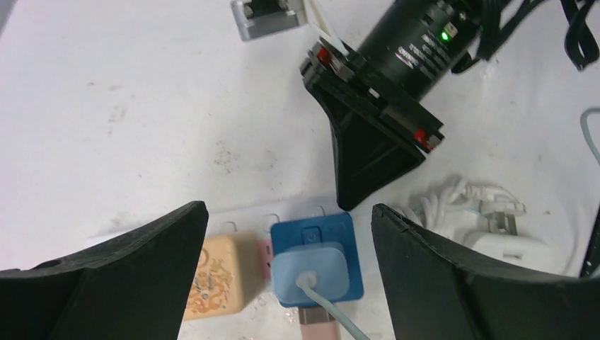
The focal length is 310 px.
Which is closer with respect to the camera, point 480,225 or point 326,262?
point 326,262

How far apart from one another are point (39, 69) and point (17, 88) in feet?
0.123

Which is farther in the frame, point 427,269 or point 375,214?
point 375,214

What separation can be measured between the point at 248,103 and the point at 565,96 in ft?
1.017

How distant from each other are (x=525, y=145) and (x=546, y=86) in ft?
0.201

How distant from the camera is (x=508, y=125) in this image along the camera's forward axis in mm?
290

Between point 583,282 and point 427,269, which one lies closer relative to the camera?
point 583,282

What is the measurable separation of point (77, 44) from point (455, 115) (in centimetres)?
44.7

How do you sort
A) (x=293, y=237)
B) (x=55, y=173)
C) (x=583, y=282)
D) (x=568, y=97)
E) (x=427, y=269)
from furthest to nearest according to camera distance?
(x=55, y=173) > (x=568, y=97) > (x=293, y=237) > (x=427, y=269) > (x=583, y=282)

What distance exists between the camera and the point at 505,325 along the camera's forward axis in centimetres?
5.6

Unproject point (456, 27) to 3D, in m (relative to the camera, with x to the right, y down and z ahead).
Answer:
(0.090, -0.083, 0.173)

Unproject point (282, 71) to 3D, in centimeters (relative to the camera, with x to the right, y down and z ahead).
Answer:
(-1.7, -11.1, 33.1)

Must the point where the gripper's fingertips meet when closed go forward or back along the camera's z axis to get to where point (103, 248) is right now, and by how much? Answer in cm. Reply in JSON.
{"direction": "back", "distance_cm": 6.2}

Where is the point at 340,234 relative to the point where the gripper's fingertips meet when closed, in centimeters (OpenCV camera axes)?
(3.5, 2.6, 6.8)

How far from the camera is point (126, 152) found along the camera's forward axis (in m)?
0.347

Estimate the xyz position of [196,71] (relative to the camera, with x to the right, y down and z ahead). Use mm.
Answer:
(-116, -116, 347)

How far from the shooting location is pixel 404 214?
0.294 metres

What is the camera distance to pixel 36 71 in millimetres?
379

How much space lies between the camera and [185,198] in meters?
0.329

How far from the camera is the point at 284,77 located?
0.330m

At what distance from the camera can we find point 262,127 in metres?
0.327

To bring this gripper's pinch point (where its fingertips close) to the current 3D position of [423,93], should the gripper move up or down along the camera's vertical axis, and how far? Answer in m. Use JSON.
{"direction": "up", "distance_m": 0.068}

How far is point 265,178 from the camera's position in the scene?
0.319m

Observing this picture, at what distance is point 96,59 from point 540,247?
51.5 centimetres

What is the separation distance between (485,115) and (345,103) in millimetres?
186

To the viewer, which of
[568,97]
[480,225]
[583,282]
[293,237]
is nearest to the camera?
[583,282]

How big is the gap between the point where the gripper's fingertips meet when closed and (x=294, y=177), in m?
0.166
